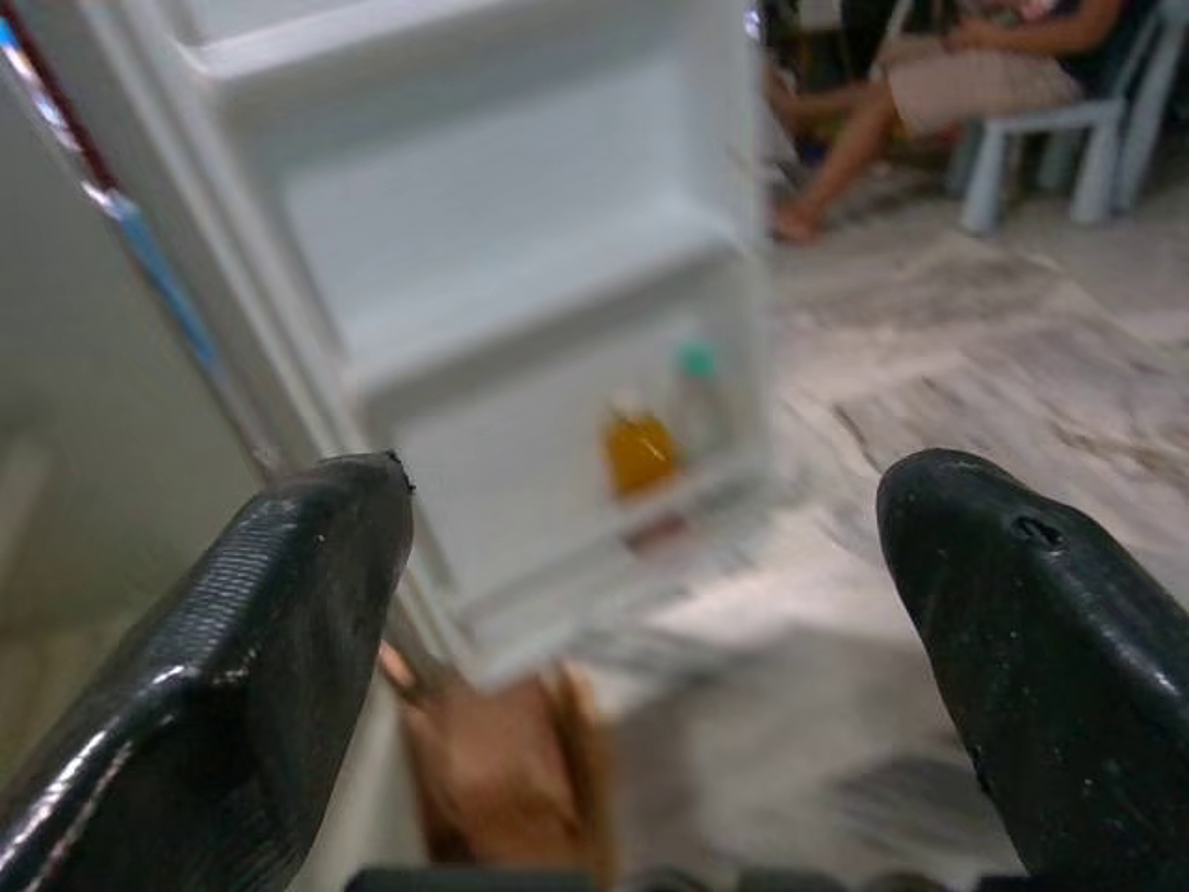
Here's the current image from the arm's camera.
Tell me the width of the bottle at pixel x=699, y=400 in the real world.
I'd say 5.3 centimetres.

Distance of the green cap at pixel x=695, y=357 relative to the bottle at pixel x=699, y=400?
I'd say 4.5 centimetres.

